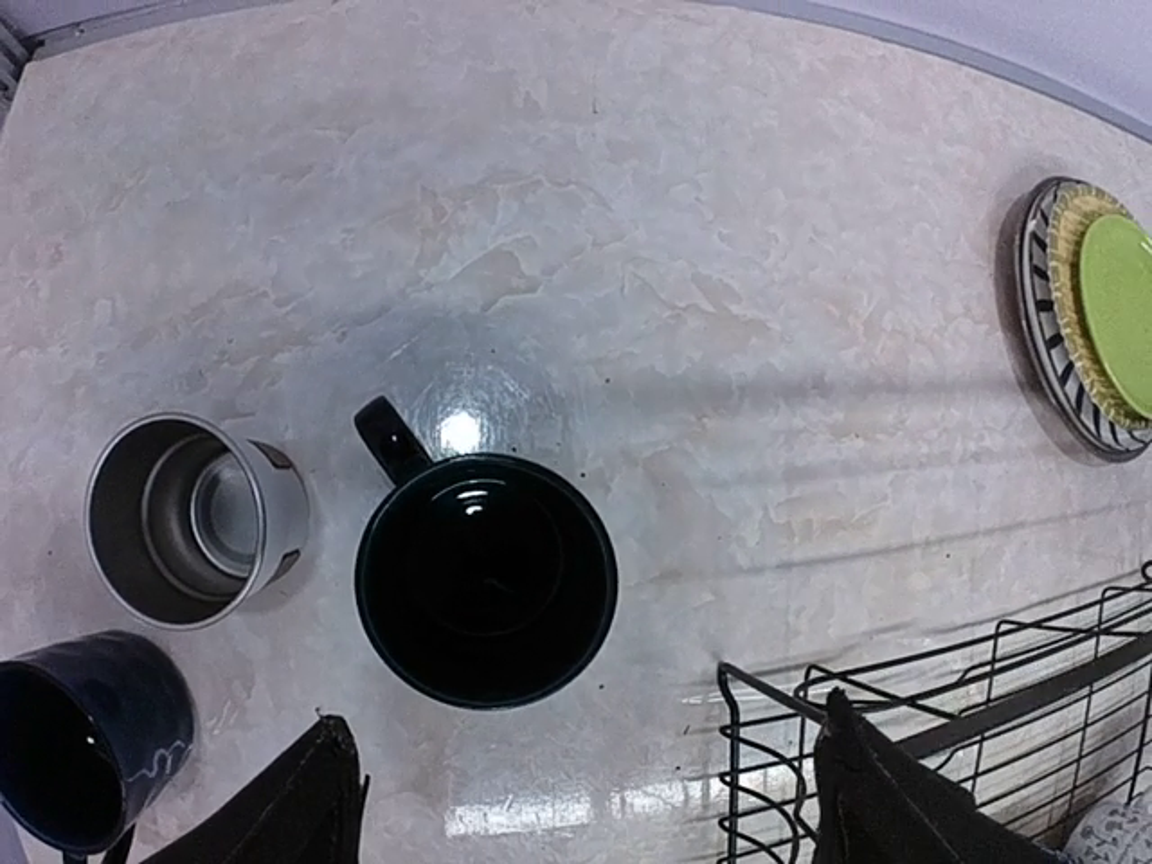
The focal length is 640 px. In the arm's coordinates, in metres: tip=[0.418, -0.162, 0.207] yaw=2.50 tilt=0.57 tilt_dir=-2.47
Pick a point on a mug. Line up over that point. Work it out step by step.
Mug: at (486, 562)
Spot straight below the gripper: (513, 585)
Gap right in the picture ≈ -0.012 m
Gap up in the picture ≈ 0.011 m
Picture right, in the arm's axes = (cos(yaw), sin(yaw)) = (cos(2.50), sin(2.50)) = (-0.801, 0.598)
Picture up, in the arm's axes = (-sin(yaw), cos(yaw)) = (-0.598, -0.801)
Move = gap right · picture right + gap up · picture up = -0.012 · (-0.801, 0.598) + 0.011 · (-0.598, -0.801) = (0.003, -0.016) m
New position = tip + move = (0.418, -0.162) + (0.003, -0.016) = (0.421, -0.178) m
Length of the move = √(0.003² + (-0.016)²) = 0.016 m
Already lined up (within 0.02 m)? 0.016 < 0.02, so yes
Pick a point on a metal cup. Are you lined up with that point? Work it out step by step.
Metal cup: at (198, 512)
Spot straight below the gripper: (513, 585)
Gap right in the picture ≈ -0.153 m
Gap up in the picture ≈ 0.033 m
Picture right, in the arm's axes = (cos(yaw), sin(yaw)) = (cos(2.50), sin(2.50)) = (-0.801, 0.598)
Picture up, in the arm's axes = (-sin(yaw), cos(yaw)) = (-0.598, -0.801)
Move = gap right · picture right + gap up · picture up = -0.153 · (-0.801, 0.598) + 0.033 · (-0.598, -0.801) = (0.103, -0.118) m
New position = tip + move = (0.418, -0.162) + (0.103, -0.118) = (0.521, -0.280) m
Length of the move = √(0.103² + (-0.118)²) = 0.157 m
Lined up (within 0.02 m)? 0.157 ≥ 0.02, so no
